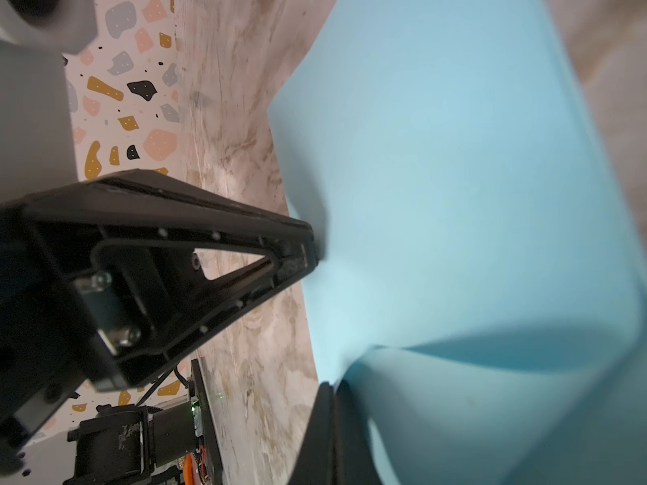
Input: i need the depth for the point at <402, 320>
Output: 0.070 m
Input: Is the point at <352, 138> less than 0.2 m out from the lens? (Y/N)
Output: Y
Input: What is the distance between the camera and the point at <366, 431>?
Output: 0.086 m
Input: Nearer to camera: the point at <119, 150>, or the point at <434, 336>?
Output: The point at <434, 336>
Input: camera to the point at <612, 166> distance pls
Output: 0.036 m
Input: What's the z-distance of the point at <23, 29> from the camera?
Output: 0.080 m
